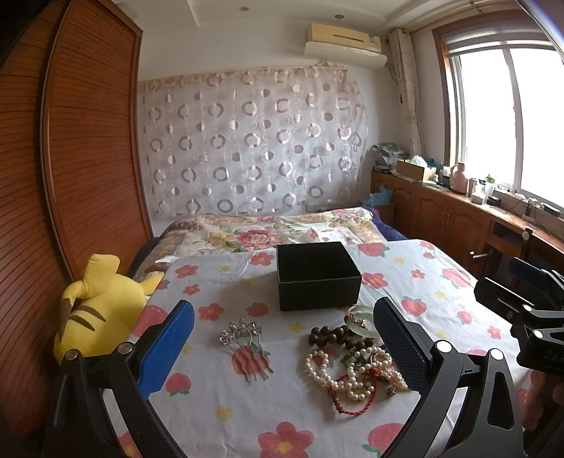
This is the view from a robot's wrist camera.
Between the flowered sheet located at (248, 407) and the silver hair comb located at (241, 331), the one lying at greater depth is the silver hair comb.
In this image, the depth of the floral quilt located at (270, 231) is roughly 1.3 meters.
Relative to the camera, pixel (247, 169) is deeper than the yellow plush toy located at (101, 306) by 1.6 meters.
